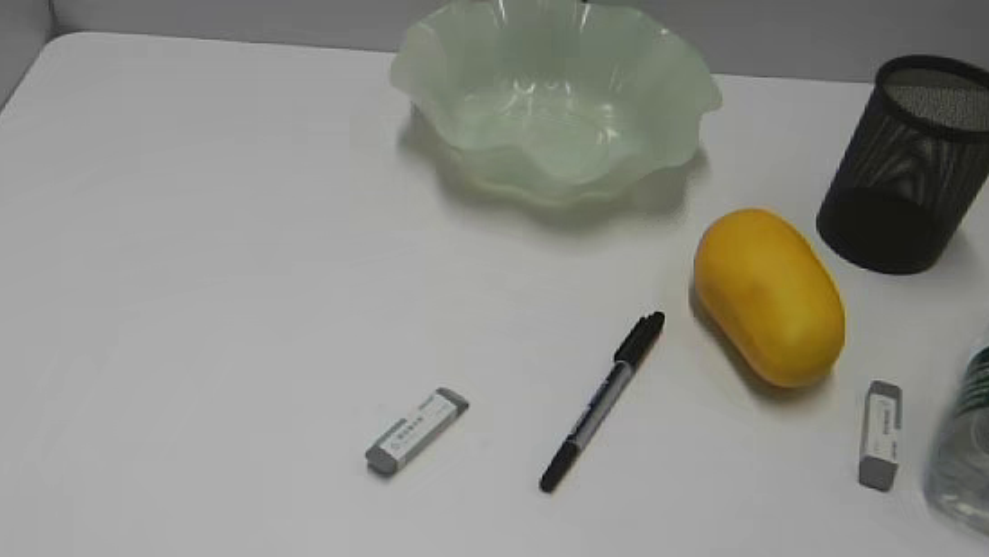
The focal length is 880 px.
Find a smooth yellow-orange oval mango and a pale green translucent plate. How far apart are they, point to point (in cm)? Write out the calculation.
Smooth yellow-orange oval mango: at (762, 283), depth ≈ 45.9 cm
Pale green translucent plate: at (559, 100), depth ≈ 64.4 cm
Difference across the image ≈ 17.9 cm
Depth difference = 64.4 − 45.9 = 18.5 cm
Distance = √(difference across the image² + depth difference²) = √(17.9² + 18.5²) = 25.7 cm
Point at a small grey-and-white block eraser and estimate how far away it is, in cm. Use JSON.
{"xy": [426, 422], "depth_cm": 43.2}
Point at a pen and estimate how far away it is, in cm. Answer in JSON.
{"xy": [647, 328], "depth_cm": 48.5}
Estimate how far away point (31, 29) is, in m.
0.64
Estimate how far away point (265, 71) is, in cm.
65.4
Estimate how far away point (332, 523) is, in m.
0.40
